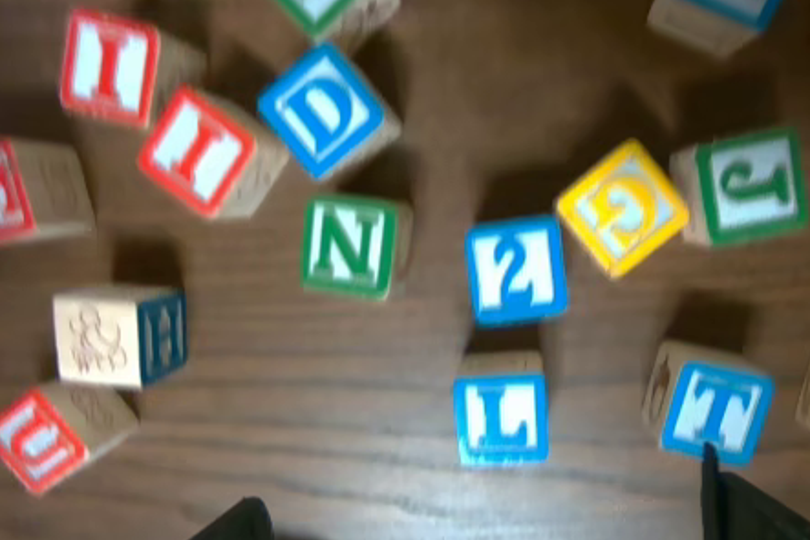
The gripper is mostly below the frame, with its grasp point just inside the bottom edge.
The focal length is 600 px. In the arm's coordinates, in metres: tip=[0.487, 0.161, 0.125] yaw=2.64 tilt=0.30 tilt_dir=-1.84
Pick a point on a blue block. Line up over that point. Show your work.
Blue block: pixel (501, 403)
Where the gripper would land: (496, 387)
Offset right in the picture ≈ 0.001 m
Offset up in the picture ≈ -0.006 m
Picture right, in the arm's axes = (cos(yaw), sin(yaw)) = (cos(2.64), sin(2.64)) = (-0.877, 0.481)
Picture up, in the arm's axes = (-sin(yaw), cos(yaw)) = (-0.481, -0.877)
Move = offset right · picture right + offset up · picture up = 0.001 · (-0.877, 0.481) + (-0.006) · (-0.481, -0.877) = (0.002, 0.006) m
Goal = tip + move = (0.487, 0.161) + (0.002, 0.006) = (0.489, 0.167) m
Length of the move = √(0.002² + 0.006²) = 0.006 m
Lined up before the move (within 0.02 m)? 0.006 < 0.02, so yes
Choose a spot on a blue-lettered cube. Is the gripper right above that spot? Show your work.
Blue-lettered cube: pixel (512, 248)
Where the gripper would land: (496, 387)
Offset right in the picture ≈ 0.004 m
Offset up in the picture ≈ 0.044 m
Picture right, in the arm's axes = (cos(yaw), sin(yaw)) = (cos(2.64), sin(2.64)) = (-0.877, 0.481)
Picture up, in the arm's axes = (-sin(yaw), cos(yaw)) = (-0.481, -0.877)
Move = offset right · picture right + offset up · picture up = 0.004 · (-0.877, 0.481) + 0.044 · (-0.481, -0.877) = (-0.025, -0.037) m
Goal = tip + move = (0.487, 0.161) + (-0.025, -0.037) = (0.462, 0.124) m
Length of the move = √((-0.025)² + (-0.037)²) = 0.045 m
Lined up (within 0.02 m)? 0.045 ≥ 0.02, so no
